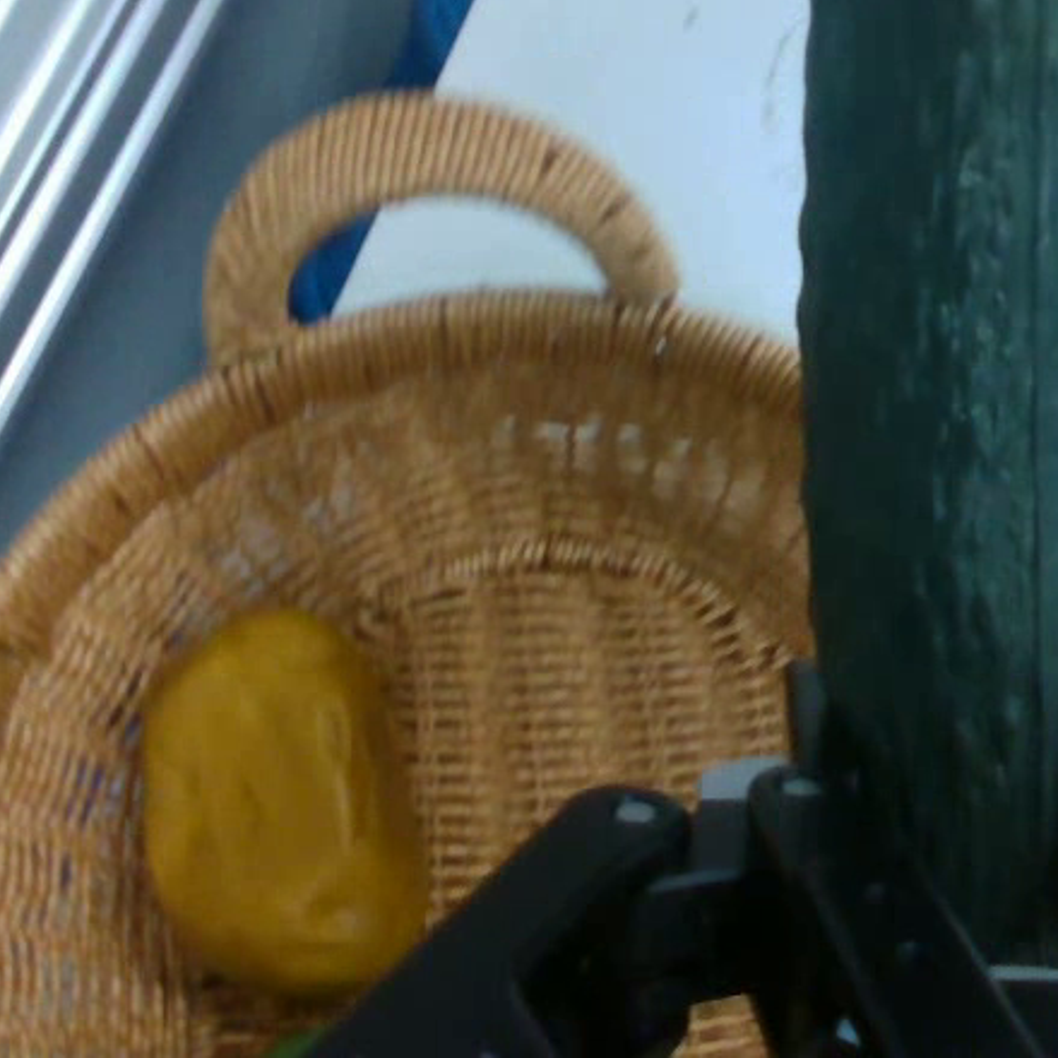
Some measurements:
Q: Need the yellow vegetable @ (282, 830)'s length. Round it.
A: The estimate for the length of the yellow vegetable @ (282, 830) is 3 in.
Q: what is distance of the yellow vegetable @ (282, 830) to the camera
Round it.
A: The yellow vegetable @ (282, 830) appears at a camera distance of 13 in.
